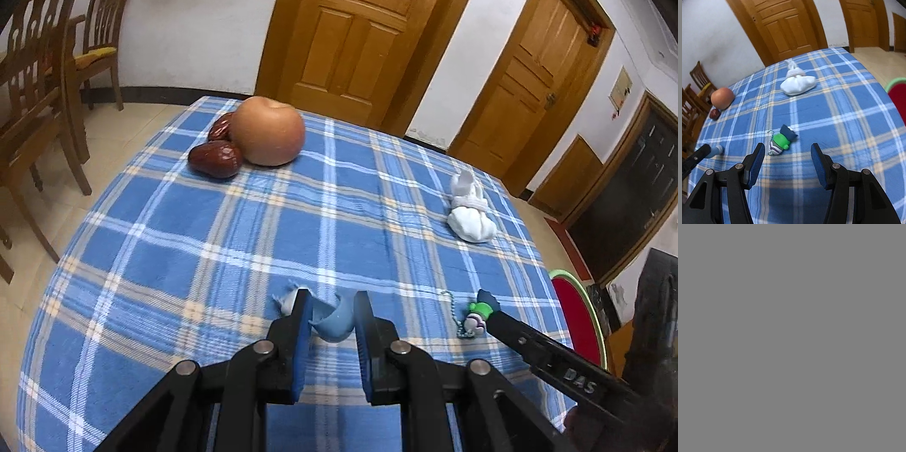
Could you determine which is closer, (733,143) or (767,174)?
(767,174)

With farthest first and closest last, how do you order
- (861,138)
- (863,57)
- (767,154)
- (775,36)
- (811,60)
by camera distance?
(775,36)
(863,57)
(811,60)
(767,154)
(861,138)

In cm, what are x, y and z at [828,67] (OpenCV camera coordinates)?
(8.3, -10.7, 23.2)

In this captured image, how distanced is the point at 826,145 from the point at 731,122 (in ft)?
0.74

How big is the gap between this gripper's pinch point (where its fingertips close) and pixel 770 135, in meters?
0.05

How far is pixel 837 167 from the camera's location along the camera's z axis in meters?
0.07

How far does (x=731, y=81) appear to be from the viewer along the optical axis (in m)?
1.58

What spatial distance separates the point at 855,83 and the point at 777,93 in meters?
0.17

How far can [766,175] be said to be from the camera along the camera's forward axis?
128 mm

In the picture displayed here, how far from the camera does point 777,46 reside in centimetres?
143.5

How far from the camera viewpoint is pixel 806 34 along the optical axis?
1.29 m

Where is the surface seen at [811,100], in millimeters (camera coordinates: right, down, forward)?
(31, -20, 186)

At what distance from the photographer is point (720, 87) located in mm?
1613

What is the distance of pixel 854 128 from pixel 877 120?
41 mm

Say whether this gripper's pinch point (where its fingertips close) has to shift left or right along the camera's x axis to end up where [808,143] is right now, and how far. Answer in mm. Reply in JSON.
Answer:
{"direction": "right", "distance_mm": 26}

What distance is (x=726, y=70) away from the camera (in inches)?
54.98

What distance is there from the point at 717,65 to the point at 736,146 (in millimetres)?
1783

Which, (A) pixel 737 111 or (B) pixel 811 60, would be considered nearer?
(A) pixel 737 111

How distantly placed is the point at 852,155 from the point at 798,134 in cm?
8.2

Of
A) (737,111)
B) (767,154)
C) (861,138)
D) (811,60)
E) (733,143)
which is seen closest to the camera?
(861,138)

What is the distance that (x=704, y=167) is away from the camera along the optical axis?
170mm

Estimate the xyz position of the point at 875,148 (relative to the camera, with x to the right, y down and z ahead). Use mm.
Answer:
(107, 45, 101)

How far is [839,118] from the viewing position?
148mm

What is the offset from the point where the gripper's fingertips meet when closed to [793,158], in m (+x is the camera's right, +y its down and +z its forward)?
(0.005, 0.018, 0.007)

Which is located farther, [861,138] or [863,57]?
[863,57]

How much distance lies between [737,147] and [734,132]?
0.04 m

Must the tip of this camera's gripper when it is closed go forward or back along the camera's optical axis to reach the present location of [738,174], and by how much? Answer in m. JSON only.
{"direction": "back", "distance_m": 0.066}
